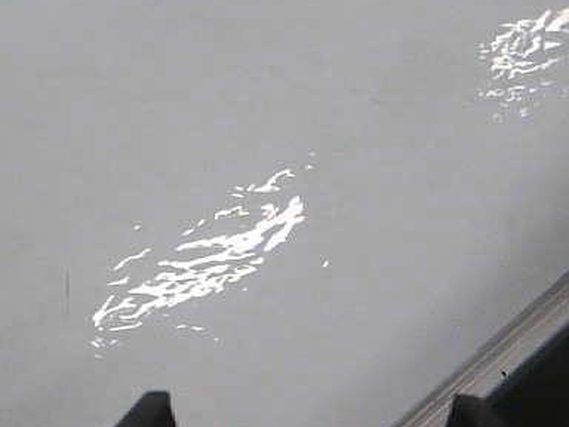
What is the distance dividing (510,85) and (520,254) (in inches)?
3.18

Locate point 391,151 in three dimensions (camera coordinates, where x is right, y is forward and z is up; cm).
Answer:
(4.8, 32.5, 2.7)

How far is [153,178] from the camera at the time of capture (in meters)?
0.288

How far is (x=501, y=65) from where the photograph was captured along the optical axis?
1.143 ft

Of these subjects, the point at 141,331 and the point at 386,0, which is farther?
the point at 386,0

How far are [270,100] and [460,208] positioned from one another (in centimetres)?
10.1

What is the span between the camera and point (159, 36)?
0.293 metres

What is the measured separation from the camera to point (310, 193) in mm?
310

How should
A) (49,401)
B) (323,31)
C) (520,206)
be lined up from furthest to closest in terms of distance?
(520,206), (323,31), (49,401)

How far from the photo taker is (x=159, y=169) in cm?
28.9

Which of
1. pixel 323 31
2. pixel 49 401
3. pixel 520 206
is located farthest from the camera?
pixel 520 206

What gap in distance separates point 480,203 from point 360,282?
0.236 ft

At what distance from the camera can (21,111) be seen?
0.273 m

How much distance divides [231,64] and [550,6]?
16.8 centimetres

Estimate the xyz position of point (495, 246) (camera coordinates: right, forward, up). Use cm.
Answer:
(9.9, 34.0, -1.6)

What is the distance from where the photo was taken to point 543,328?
338 millimetres

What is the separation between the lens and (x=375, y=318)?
31.5cm

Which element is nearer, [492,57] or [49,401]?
[49,401]

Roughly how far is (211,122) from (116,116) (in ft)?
0.122

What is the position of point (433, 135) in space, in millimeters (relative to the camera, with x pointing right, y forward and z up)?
(68, 333, 36)

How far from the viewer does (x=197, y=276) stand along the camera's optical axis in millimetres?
290

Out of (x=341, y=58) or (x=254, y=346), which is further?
(x=341, y=58)
